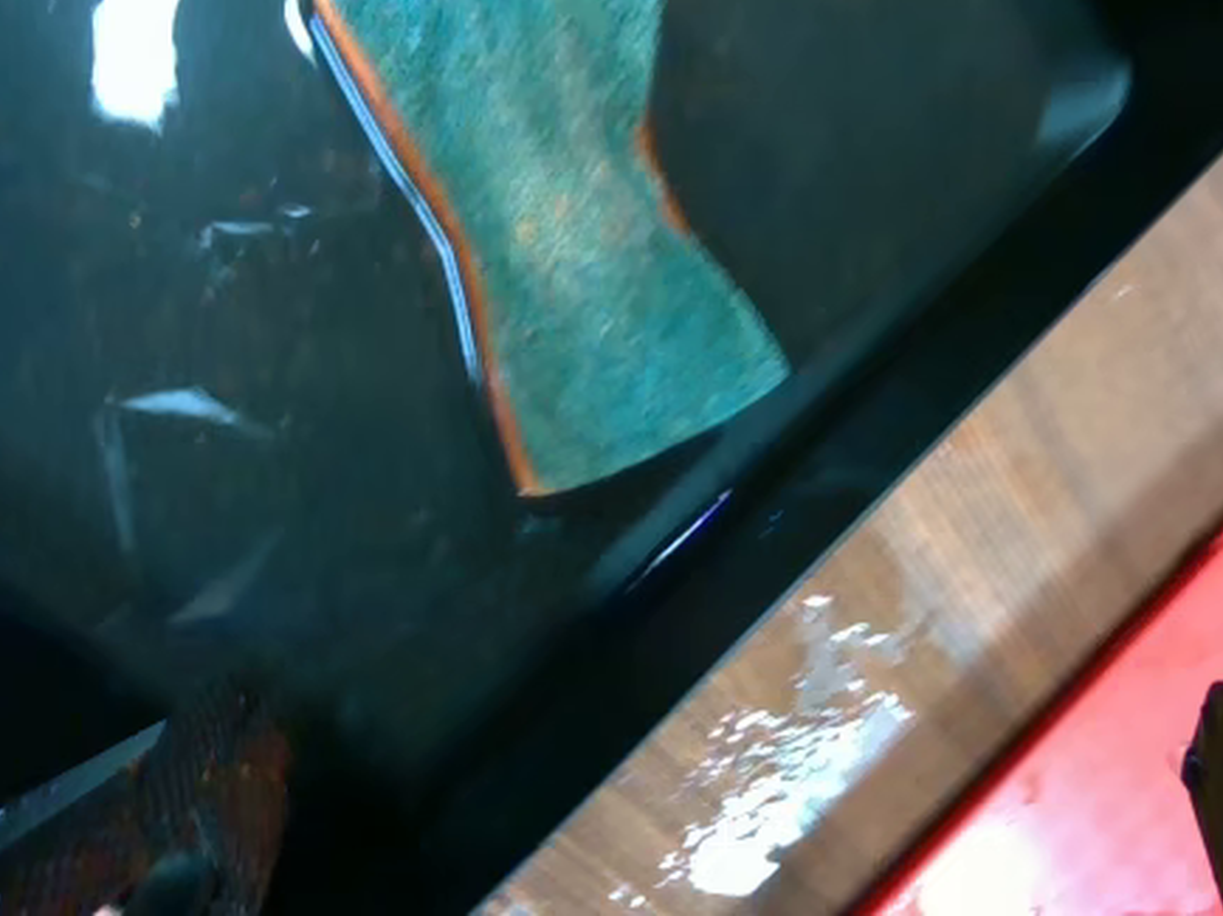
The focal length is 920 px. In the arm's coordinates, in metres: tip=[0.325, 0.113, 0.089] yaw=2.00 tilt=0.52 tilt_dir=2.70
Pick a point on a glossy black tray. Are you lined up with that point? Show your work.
Glossy black tray: pixel (7, 672)
Going straight down, the gripper lands at: (538, 518)
Gap right in the image ≈ -0.089 m
Gap up in the image ≈ -0.016 m
Image right, in the arm's axes = (cos(yaw), sin(yaw)) = (cos(2.00), sin(2.00)) = (-0.416, 0.909)
Image up, in the arm's axes = (-sin(yaw), cos(yaw)) = (-0.909, -0.416)
Move = gap right * image right + gap up * image up = -0.089 * (-0.416, 0.909) + (-0.016) * (-0.909, -0.416) = (0.052, -0.074) m
New position = tip + move = (0.325, 0.113) + (0.052, -0.074) = (0.377, 0.039) m
Length of the move = sqrt(0.052^2 + (-0.074)^2) = 0.090 m
Lined up (within 0.02 m)? 0.090 >= 0.02, so no
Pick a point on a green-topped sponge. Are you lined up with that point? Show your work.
Green-topped sponge: pixel (488, 26)
Going straight down, the gripper lands at: (538, 518)
Gap right in the image ≈ -0.012 m
Gap up in the image ≈ 0.087 m
Image right, in the arm's axes = (cos(yaw), sin(yaw)) = (cos(2.00), sin(2.00)) = (-0.416, 0.909)
Image up, in the arm's axes = (-sin(yaw), cos(yaw)) = (-0.909, -0.416)
Move = gap right * image right + gap up * image up = -0.012 * (-0.416, 0.909) + 0.087 * (-0.909, -0.416) = (-0.074, -0.047) m
New position = tip + move = (0.325, 0.113) + (-0.074, -0.047) = (0.251, 0.066) m
Length of the move = sqrt((-0.074)^2 + (-0.047)^2) = 0.088 m
Lined up (within 0.02 m)? 0.088 >= 0.02, so no
